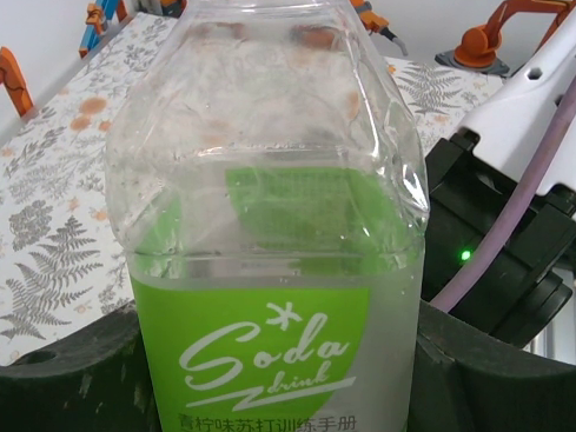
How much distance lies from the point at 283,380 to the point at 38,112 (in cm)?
73.7

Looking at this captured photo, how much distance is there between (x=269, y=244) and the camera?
0.070 meters

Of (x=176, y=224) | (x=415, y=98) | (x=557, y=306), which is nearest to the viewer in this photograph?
(x=176, y=224)

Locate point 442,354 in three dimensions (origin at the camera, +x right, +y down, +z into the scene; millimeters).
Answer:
(26, 23, 78)

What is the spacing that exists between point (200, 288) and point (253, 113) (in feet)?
0.094

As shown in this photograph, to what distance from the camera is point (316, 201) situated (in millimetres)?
70

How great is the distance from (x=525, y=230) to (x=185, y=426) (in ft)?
0.505

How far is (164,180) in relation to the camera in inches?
2.77

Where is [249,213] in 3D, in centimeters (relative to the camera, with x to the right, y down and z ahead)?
(-0.6, 0.0, 7.0)

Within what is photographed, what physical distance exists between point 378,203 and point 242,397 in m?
0.040

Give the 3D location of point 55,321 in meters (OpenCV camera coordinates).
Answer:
(-0.242, 0.111, 0.476)

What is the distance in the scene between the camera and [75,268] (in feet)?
1.687

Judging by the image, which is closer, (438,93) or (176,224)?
(176,224)

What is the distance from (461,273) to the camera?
0.595 ft

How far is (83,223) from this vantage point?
0.554 m

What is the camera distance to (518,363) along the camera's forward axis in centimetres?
7.2

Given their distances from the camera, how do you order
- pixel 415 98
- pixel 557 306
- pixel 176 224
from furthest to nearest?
pixel 415 98
pixel 557 306
pixel 176 224

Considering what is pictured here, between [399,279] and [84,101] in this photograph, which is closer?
[399,279]

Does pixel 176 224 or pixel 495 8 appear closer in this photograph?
pixel 176 224

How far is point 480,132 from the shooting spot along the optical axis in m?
0.199

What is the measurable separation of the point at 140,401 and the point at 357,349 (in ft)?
0.130

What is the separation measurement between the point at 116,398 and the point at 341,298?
1.51 inches

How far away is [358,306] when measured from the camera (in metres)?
0.073
